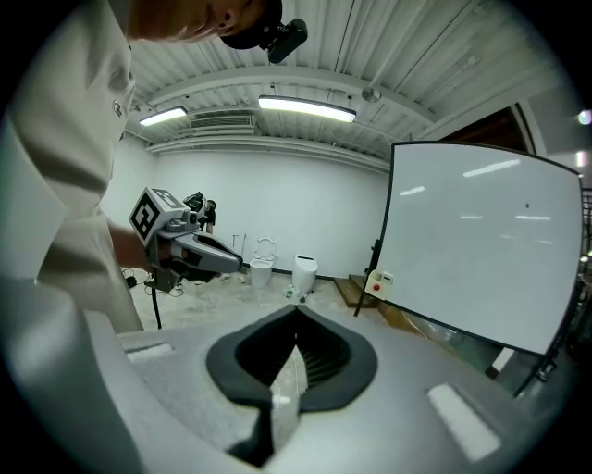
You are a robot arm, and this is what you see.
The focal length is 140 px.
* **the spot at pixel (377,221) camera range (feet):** 9.5
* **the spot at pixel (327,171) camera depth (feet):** 9.0
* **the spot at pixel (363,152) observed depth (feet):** 8.4
